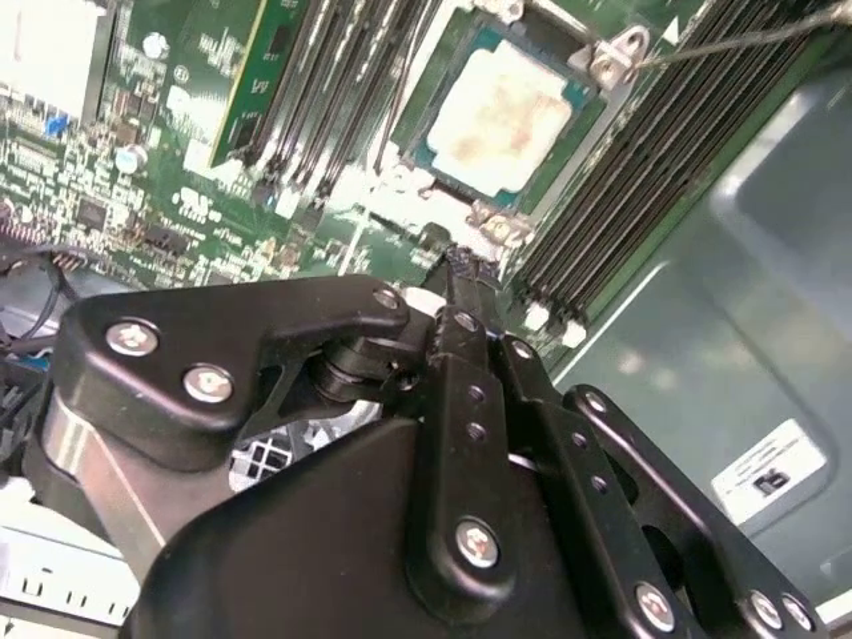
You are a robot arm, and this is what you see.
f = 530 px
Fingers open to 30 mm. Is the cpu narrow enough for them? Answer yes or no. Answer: No
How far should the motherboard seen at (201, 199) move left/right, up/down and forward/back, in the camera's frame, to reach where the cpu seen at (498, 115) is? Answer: Right 119 mm / up 24 mm / back 27 mm
